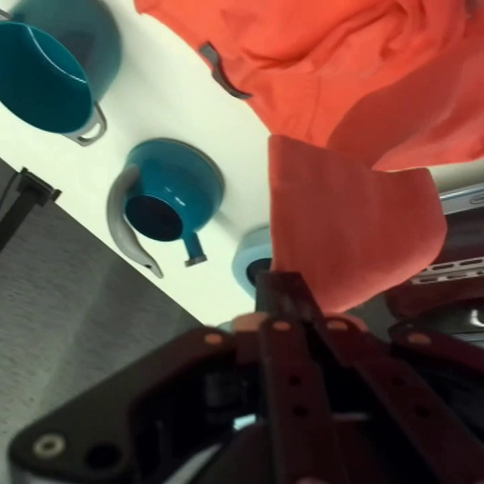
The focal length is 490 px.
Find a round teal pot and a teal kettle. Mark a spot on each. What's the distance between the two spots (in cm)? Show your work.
Round teal pot: at (44, 95), depth ≈ 49.6 cm
Teal kettle: at (166, 192), depth ≈ 53.6 cm
Gap across the image ≈ 15.4 cm
Depth gap = 53.6 − 49.6 = 4.0 cm
Distance = √(gap across the image² + depth gap²) = √(15.4² + 4.0²) = 15.9 cm
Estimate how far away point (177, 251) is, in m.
0.724
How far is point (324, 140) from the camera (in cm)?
48.6
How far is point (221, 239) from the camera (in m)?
0.670
